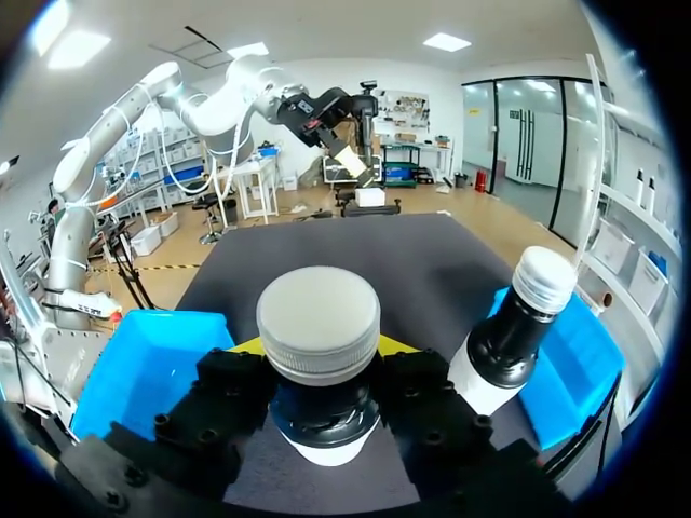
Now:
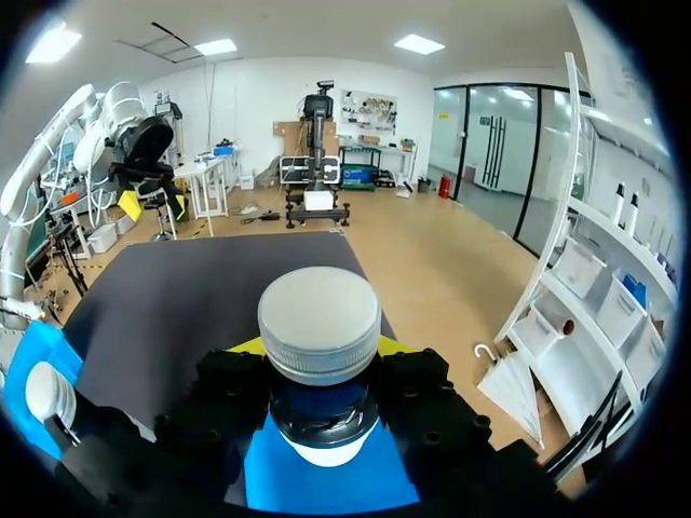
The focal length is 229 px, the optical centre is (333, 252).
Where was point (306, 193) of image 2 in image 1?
[358, 191]
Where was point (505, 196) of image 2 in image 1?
[538, 189]
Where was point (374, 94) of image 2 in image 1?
[406, 92]
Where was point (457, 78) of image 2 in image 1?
[483, 73]
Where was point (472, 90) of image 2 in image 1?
[498, 84]
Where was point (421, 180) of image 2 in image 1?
[458, 176]
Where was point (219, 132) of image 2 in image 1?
[258, 135]
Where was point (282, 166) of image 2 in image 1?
[325, 166]
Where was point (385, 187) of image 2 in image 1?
[425, 183]
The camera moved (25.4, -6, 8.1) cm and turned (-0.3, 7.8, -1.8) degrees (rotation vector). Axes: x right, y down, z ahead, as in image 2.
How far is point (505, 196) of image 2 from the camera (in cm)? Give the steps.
Match in image 1: (538, 189)
Lens distortion: too large to triangulate
Depth by eye ≈ 257.9 cm
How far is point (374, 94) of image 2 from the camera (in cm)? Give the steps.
Match in image 1: (406, 92)
Lens distortion: too large to triangulate
Depth by eye ≈ 345.7 cm
